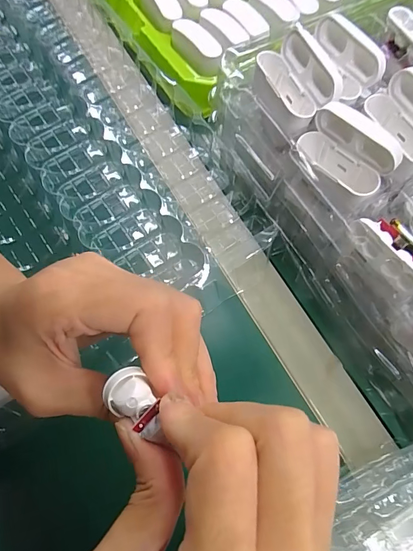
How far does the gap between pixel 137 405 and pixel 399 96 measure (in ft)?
0.949

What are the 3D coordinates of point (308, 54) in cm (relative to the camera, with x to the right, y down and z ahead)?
(7.2, -15.3, 28.9)

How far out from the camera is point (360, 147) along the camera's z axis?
10.52 inches

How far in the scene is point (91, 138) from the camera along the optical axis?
375 mm

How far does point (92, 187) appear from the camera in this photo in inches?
13.99

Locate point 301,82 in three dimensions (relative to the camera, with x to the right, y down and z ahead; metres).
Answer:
(0.068, -0.135, 0.289)

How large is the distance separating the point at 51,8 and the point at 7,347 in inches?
17.32

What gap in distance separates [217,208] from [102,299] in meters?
0.221

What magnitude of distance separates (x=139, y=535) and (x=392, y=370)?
22.7 centimetres

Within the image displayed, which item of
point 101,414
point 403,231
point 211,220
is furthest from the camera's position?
point 211,220

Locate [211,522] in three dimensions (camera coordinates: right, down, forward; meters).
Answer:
(0.001, 0.062, 0.083)

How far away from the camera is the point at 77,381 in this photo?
158 millimetres

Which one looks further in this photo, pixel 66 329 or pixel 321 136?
pixel 321 136

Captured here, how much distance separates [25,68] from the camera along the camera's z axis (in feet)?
1.360

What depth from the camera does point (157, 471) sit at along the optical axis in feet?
0.400

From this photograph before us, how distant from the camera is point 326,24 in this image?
307 millimetres

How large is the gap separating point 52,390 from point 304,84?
266 mm

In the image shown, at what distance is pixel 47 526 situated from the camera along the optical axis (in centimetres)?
26.7

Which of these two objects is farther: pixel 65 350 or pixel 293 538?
pixel 65 350

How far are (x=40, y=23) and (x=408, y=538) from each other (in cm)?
56.5

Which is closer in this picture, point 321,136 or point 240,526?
point 240,526

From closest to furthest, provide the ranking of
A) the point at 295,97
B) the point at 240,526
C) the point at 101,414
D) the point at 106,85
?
the point at 240,526 < the point at 101,414 < the point at 295,97 < the point at 106,85

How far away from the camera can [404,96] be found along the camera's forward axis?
28.9cm
